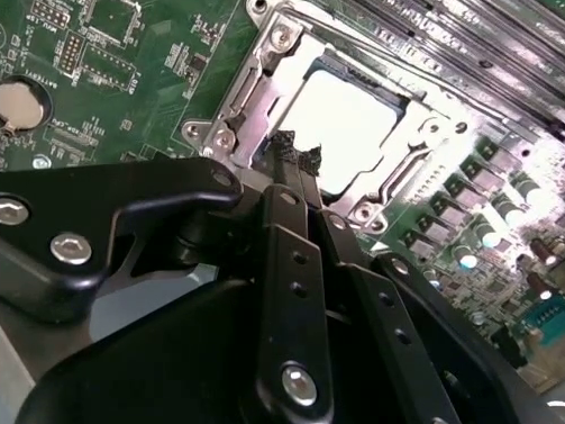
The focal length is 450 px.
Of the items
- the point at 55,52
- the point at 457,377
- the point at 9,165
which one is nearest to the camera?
the point at 457,377

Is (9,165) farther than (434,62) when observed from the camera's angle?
Yes

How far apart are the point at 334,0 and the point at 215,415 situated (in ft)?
0.463

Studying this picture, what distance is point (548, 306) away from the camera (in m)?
0.236

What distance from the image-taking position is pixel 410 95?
0.174m

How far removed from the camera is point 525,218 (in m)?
0.210

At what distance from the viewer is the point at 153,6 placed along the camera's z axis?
0.156 meters

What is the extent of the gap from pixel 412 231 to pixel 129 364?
0.562 feet

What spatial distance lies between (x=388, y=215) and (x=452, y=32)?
81 millimetres

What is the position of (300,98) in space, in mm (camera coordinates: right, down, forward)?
(7, -43, 168)

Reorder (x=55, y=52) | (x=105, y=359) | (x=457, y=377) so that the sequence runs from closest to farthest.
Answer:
(x=105, y=359) → (x=457, y=377) → (x=55, y=52)

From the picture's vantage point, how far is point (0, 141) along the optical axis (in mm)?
182

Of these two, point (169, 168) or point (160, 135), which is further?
point (160, 135)

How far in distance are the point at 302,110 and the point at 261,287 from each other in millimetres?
104

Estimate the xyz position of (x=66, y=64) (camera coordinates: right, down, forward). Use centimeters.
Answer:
(-8.4, -5.7, 16.6)

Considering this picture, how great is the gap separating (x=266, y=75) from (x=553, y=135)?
114 millimetres

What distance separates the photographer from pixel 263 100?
0.169m

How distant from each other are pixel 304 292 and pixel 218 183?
3.8 cm

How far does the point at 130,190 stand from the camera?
3.52 inches

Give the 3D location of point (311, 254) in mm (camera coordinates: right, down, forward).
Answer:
(6, 9, 97)

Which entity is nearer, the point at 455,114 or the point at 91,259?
the point at 91,259

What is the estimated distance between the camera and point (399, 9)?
0.157 m

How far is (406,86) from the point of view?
17.2 centimetres
